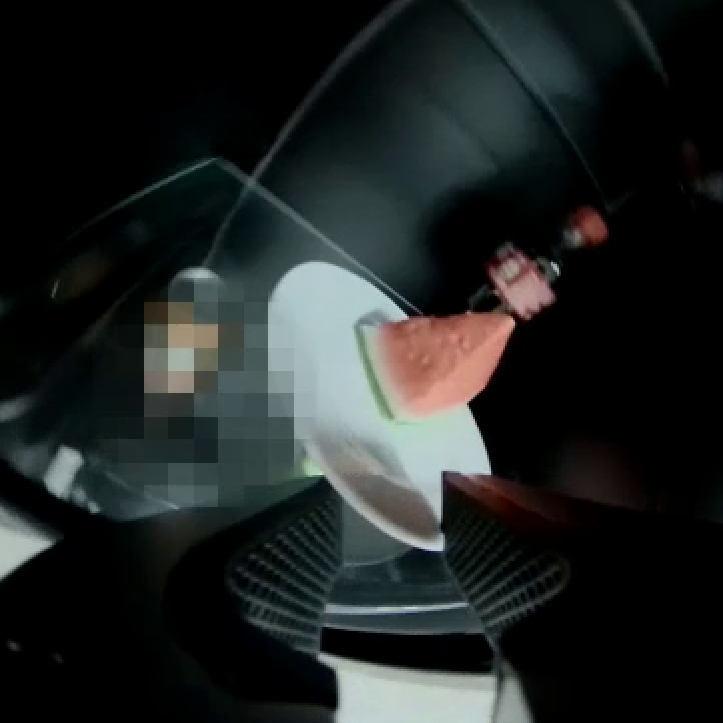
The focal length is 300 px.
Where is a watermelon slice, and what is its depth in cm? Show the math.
Pixel: (425, 363)
Opposite edges: (372, 376), (502, 355)
Apparent size = √((502 - 372)² + (376 - 355)²) = 132 px
Actual size ≈ 6.3 cm
Distance = focal length · actual size / apparent size = 300 · 6.3 / 132 = 14.3 cm
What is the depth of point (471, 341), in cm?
13.3
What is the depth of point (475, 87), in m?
0.185
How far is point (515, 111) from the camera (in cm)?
19.1
